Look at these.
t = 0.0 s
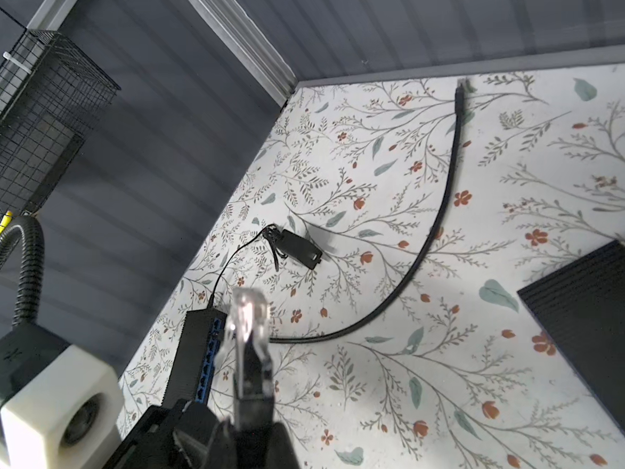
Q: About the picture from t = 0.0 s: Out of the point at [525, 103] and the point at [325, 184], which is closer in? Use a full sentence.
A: Of the two, the point at [525, 103] and the point at [325, 184], the one nearest the camera is the point at [525, 103].
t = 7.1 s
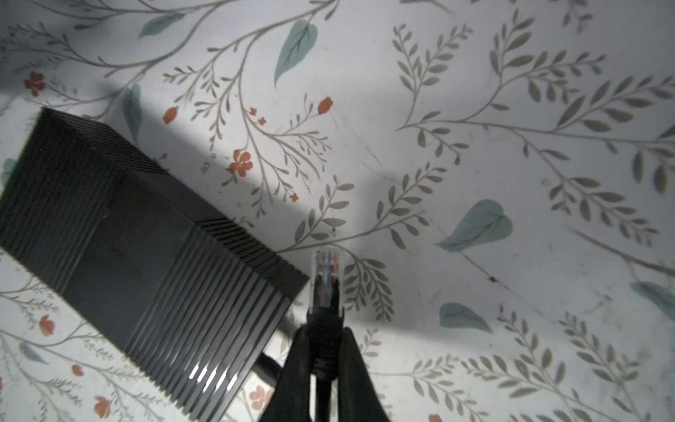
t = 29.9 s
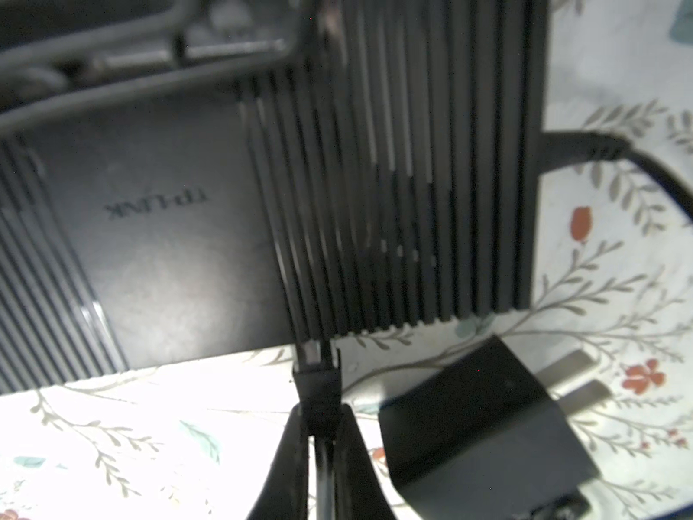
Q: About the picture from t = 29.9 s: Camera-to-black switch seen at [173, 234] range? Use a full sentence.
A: From the lens, the black switch seen at [173, 234] is about 0.052 meters away.
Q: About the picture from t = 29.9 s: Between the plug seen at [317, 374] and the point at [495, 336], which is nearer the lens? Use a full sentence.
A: Looking at the point at [495, 336] and the plug seen at [317, 374], the camera sits closer to the plug seen at [317, 374].
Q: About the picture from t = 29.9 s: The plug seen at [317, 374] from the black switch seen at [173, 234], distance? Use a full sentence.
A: The Euclidean distance from the plug seen at [317, 374] to the black switch seen at [173, 234] measures 0.049 meters.
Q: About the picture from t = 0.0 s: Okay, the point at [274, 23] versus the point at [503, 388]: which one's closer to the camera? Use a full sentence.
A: Of the point at [503, 388] and the point at [274, 23], the one nearer the lens is the point at [503, 388].
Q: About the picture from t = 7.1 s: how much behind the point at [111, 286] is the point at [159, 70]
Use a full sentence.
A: Taking the point at [111, 286] as the reference, the point at [159, 70] is farther away by 0.026 meters.
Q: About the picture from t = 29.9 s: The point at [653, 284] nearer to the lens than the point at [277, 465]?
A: No
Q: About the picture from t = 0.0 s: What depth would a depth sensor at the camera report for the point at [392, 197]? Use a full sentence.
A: The camera sees the point at [392, 197] at a depth of 0.433 meters.
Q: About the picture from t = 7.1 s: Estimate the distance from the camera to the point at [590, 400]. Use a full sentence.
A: The camera is separated from the point at [590, 400] by 0.100 meters.
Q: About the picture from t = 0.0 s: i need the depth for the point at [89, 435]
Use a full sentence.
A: The estimated depth of the point at [89, 435] from the camera is 0.113 meters.
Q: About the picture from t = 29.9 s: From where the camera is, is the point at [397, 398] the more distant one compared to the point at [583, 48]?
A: Yes
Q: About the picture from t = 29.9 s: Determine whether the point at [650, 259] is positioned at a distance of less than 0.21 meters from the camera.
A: Yes
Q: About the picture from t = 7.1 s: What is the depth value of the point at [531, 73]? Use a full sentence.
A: In camera coordinates, the point at [531, 73] has a depth of 0.103 meters.
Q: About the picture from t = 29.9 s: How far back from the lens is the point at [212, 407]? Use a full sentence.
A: The distance between the lens and the point at [212, 407] is 0.102 meters.
